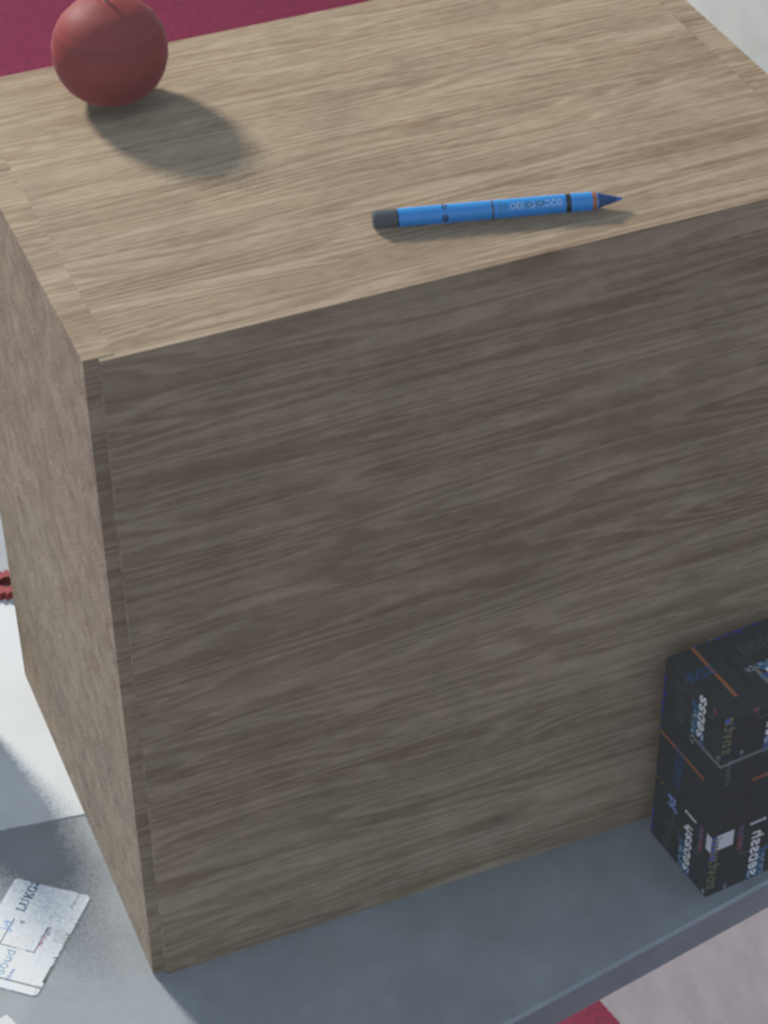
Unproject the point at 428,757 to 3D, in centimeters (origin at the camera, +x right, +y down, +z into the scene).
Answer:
(2.8, 15.3, 145.2)

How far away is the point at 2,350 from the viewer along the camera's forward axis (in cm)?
140.3

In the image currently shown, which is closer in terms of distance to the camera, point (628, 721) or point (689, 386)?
point (689, 386)

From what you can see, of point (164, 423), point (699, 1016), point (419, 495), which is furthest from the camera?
point (699, 1016)

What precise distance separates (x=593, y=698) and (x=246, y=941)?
0.271 m

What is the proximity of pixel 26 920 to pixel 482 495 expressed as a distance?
1.436 ft

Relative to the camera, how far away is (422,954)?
4.889 feet

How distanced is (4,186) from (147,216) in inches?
3.47

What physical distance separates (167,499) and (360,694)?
215 mm

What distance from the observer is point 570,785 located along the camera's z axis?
4.999 feet

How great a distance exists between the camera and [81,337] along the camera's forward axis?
1187 mm

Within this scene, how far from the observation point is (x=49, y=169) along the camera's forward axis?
1.314 m

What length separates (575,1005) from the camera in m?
1.481

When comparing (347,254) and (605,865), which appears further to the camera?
(605,865)

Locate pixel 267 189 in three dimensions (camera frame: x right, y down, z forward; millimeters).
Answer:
(-65, -179, 1295)

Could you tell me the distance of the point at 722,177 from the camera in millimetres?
1299

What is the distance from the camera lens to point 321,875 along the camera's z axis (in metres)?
1.480
